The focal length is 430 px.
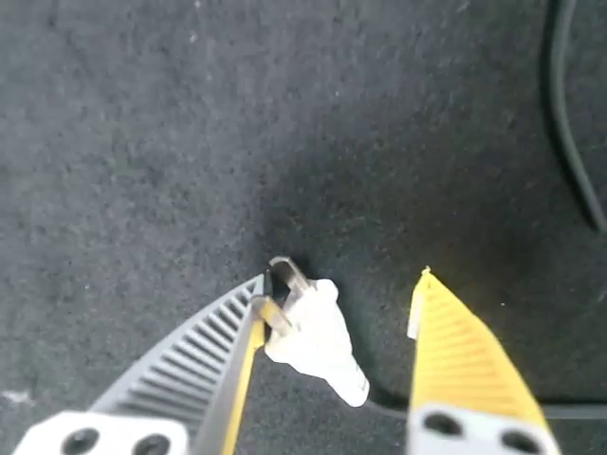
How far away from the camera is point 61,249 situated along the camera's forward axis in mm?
118

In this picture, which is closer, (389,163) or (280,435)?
(389,163)

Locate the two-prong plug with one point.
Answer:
[318,336]

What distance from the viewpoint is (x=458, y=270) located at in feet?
0.399

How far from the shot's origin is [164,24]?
3.82 inches

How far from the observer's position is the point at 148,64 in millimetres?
100

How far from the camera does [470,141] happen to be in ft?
0.353

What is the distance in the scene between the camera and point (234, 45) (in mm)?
99

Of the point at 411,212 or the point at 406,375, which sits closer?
the point at 411,212

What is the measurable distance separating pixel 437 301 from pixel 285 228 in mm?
43

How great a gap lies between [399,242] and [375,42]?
0.051m

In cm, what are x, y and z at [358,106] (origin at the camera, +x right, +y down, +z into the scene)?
(1.6, -2.8, 10.4)

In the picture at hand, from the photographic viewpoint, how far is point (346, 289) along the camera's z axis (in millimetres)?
124

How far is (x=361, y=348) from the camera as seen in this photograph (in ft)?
0.432

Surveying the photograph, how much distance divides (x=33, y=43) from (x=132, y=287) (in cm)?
6.6

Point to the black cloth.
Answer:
[143, 114]

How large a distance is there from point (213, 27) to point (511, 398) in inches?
3.82

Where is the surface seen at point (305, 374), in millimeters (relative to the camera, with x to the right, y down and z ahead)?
(4, 48, 136)
